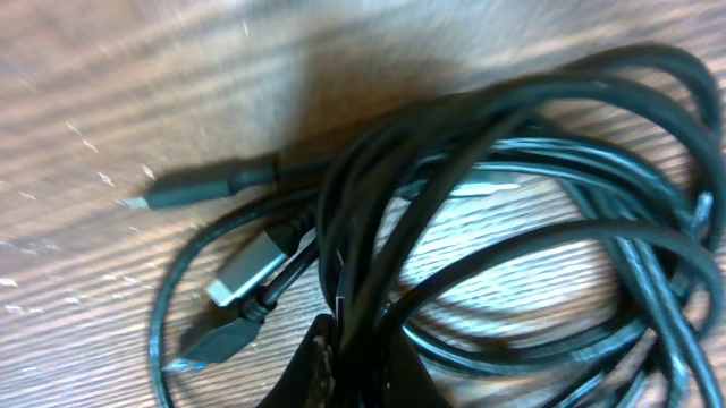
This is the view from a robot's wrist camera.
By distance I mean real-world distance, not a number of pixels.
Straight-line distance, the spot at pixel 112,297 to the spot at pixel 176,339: one inch.
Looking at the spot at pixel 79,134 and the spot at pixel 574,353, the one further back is the spot at pixel 574,353.
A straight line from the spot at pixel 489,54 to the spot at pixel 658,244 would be three inches long.
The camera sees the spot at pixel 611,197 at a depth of four inches.
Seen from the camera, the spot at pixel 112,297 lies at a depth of five inches.
